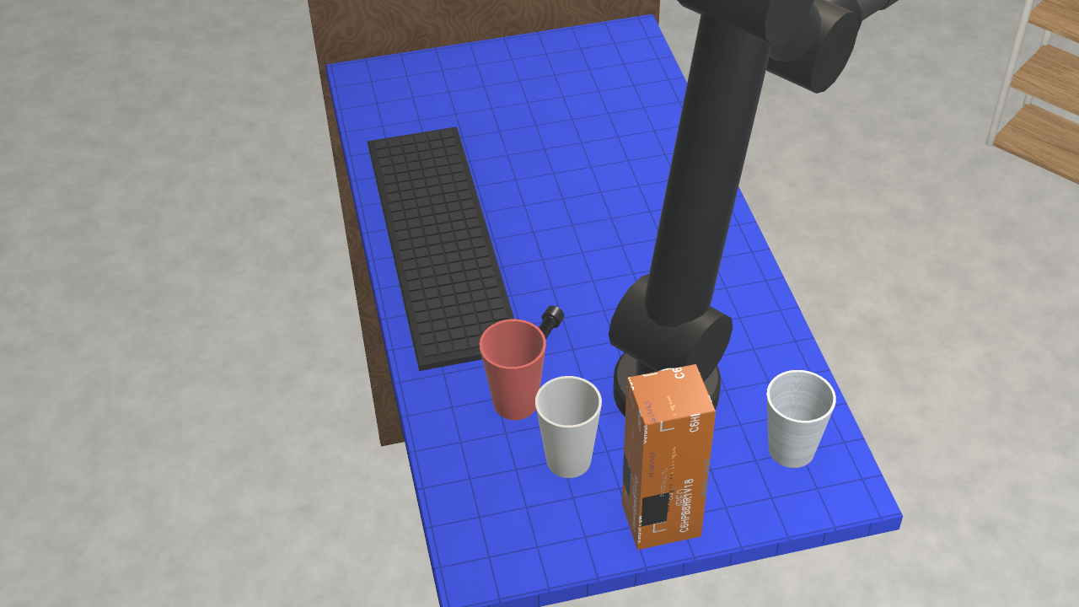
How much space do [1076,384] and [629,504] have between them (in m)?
1.711

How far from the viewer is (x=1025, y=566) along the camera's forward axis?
261.2 centimetres

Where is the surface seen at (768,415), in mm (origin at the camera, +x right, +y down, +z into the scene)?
(256, 125, 1570)

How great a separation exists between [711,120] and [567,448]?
401 mm

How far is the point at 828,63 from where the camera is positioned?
1561 mm

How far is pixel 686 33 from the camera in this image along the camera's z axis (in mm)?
3769

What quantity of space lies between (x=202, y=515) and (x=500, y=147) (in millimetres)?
1131

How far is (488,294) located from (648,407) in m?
0.442

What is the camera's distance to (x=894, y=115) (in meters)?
3.518

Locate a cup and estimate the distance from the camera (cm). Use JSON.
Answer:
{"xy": [568, 410], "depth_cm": 159.8}

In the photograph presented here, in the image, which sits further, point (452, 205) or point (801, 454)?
point (452, 205)

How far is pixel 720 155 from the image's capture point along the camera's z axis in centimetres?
141.8

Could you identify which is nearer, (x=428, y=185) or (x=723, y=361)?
(x=723, y=361)

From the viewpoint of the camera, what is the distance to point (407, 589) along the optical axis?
2.601 m

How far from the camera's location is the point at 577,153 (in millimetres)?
1989

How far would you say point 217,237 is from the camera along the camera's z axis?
325.8 centimetres

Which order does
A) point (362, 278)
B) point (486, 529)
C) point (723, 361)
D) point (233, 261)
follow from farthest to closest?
point (233, 261) > point (362, 278) > point (723, 361) > point (486, 529)

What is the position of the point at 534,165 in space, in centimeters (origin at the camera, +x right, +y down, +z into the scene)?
(-0.8, -19.4, 197.4)
